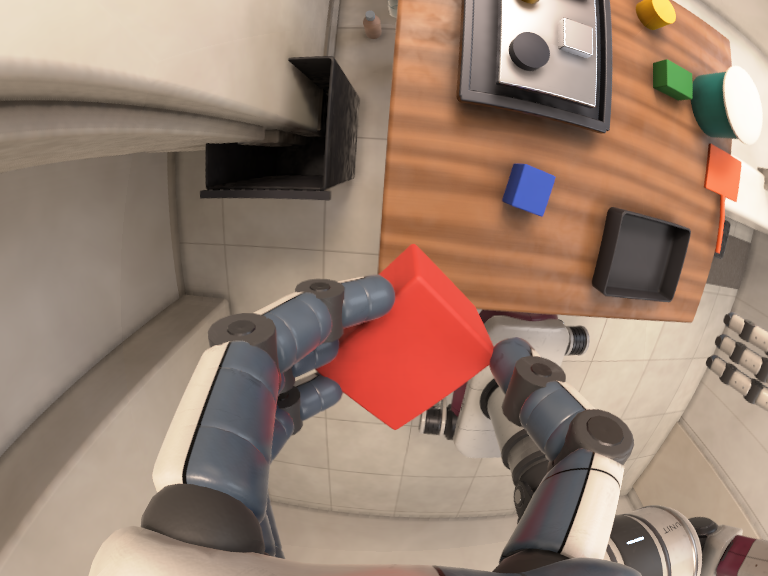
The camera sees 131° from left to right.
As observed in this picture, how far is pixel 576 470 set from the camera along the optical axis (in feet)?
0.21

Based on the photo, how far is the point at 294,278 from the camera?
1.38m

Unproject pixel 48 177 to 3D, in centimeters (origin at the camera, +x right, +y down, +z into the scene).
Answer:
(-93.9, -30.9, 56.4)

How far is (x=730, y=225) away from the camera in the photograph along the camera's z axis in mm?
1149

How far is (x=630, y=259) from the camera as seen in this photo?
47.3 cm

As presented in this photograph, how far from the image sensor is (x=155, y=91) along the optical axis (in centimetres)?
26.9

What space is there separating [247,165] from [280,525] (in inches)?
87.75

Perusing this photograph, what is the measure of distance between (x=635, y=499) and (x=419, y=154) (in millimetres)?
3185

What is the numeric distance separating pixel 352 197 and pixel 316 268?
32.7 cm

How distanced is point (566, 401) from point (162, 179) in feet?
4.96

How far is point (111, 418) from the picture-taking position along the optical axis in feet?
2.15

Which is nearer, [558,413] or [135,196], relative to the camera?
[558,413]

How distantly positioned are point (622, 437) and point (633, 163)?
1.785 feet

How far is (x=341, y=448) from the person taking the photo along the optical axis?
174.1 cm

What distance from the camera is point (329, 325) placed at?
0.325 feet

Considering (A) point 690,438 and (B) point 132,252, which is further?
(A) point 690,438

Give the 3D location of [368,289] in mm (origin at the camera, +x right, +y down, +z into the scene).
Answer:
(-5, 1, 112)

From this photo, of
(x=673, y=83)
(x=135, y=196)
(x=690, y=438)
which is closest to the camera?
(x=673, y=83)

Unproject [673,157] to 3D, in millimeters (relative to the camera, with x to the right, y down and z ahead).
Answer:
(509, -229, 402)

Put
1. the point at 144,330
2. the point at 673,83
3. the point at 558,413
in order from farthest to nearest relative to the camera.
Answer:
the point at 144,330 > the point at 673,83 > the point at 558,413

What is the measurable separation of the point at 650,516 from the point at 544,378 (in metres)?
0.55

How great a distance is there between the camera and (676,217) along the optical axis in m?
0.44

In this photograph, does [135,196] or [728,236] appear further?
[728,236]
